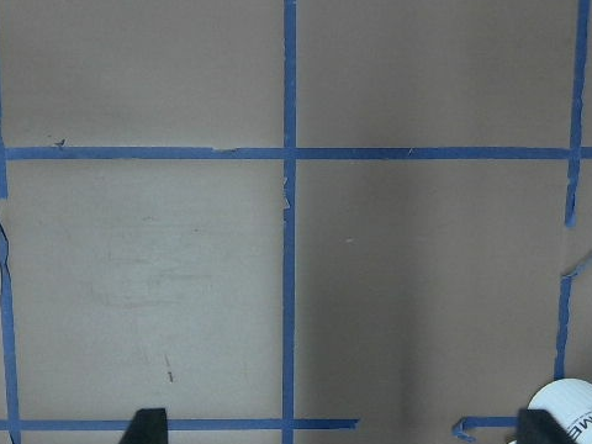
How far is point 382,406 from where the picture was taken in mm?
509

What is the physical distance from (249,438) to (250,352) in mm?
79

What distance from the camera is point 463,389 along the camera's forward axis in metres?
0.508

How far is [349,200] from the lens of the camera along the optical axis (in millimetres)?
486

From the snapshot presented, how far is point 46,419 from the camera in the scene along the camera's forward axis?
50.4 cm

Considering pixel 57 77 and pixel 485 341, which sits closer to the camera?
pixel 57 77

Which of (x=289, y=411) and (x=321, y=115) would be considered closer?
(x=321, y=115)

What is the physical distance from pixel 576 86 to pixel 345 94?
7.59 inches

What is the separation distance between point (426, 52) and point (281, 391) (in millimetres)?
315

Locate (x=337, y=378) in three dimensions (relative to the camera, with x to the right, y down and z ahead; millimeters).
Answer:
(36, 137, 505)

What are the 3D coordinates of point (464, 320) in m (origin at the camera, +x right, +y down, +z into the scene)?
(0.147, 0.086, 0.501)

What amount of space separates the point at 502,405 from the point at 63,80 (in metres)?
0.469

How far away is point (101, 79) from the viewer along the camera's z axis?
468mm

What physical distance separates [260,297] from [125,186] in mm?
149

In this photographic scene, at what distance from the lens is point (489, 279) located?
49.7cm

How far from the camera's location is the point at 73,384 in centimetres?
50.0

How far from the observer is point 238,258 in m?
0.490

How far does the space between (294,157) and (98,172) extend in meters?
0.165

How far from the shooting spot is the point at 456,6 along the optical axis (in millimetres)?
467

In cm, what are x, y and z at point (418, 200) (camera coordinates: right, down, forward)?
(10.4, -1.8, 48.7)
